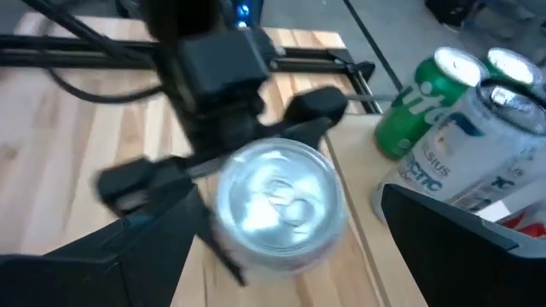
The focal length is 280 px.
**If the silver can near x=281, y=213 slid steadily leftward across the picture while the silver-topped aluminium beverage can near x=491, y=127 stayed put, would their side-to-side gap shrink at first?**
no

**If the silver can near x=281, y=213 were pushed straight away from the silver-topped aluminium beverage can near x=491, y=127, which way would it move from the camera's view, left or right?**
left

